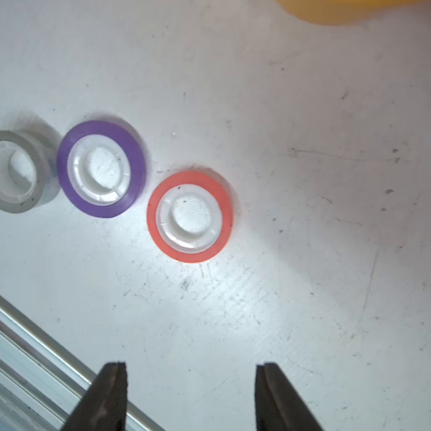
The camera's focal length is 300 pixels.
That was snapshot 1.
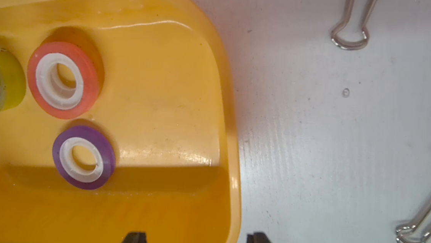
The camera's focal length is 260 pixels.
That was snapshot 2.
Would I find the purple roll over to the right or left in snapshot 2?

left

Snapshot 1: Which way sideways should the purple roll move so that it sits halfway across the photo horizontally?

right

